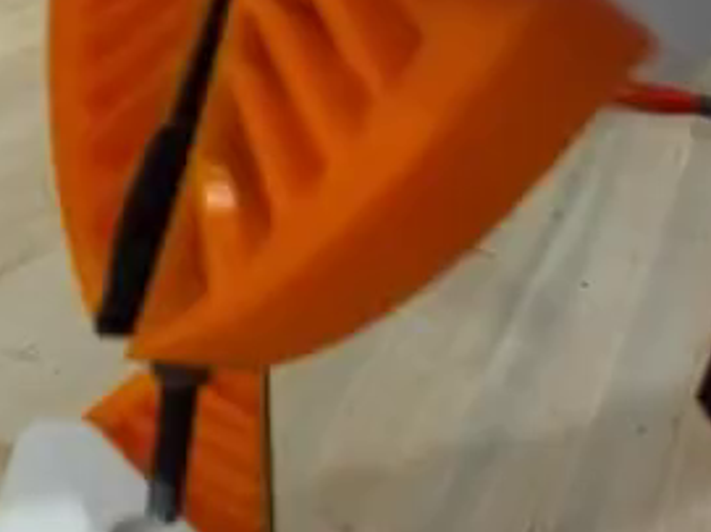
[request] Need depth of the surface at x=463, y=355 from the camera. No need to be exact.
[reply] 48 cm.
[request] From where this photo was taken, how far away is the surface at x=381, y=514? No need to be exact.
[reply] 38 cm.
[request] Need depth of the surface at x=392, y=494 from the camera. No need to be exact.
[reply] 39 cm.
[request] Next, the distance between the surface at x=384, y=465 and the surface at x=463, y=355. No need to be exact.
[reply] 10 cm.
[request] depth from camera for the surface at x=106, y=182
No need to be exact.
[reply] 14 cm.
